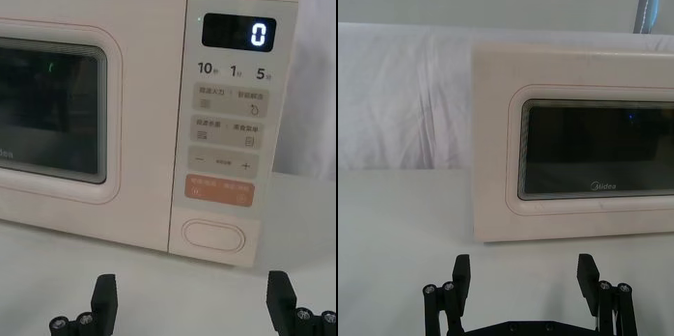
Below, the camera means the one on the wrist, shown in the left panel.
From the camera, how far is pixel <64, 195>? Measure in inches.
14.5 in.

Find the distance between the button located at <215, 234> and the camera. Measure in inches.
About 13.6 in from the camera.

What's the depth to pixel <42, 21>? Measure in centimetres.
Around 30.5 cm.

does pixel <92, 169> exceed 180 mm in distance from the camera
Yes.

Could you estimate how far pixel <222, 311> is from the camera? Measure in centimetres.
Roughly 32.1 cm.

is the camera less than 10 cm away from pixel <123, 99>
No.

